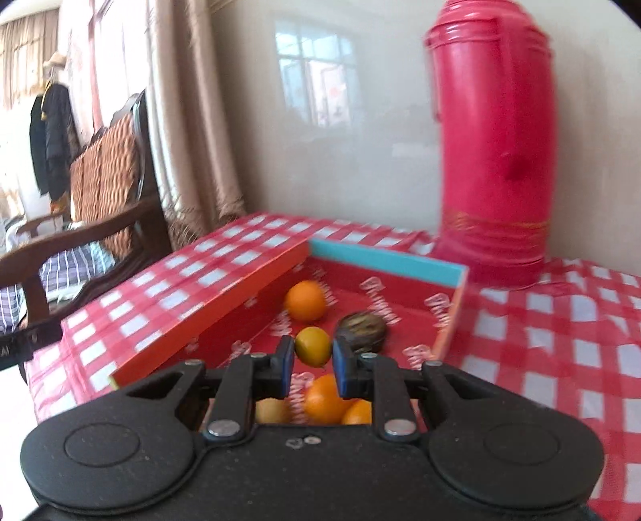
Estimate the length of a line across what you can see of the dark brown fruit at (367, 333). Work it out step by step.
Actual size ≈ 4.1 cm
Opposite edges: (337, 324), (386, 340)
Size in pixels = sqrt((386 - 337)^2 + (340 - 324)^2) = 52 px
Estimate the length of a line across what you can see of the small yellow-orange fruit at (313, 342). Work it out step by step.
Actual size ≈ 1.8 cm
Opposite edges: (313, 326), (313, 367)
Size in pixels = 367 - 326 = 41 px
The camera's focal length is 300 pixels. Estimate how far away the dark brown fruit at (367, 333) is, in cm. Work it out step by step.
Depth = focal length * actual size / size in pixels = 300 * 4.1 / 52 = 23.7 cm
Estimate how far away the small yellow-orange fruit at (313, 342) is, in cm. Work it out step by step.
Depth = focal length * actual size / size in pixels = 300 * 1.8 / 41 = 13.2 cm
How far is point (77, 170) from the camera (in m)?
1.294
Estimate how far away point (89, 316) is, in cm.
33.0
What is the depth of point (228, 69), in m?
0.545
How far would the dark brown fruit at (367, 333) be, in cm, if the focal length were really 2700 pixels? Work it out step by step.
Depth = focal length * actual size / size in pixels = 2700 * 4.1 / 52 = 212.9 cm
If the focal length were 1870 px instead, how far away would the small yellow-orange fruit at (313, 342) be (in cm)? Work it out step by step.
Depth = focal length * actual size / size in pixels = 1870 * 1.8 / 41 = 82.1 cm
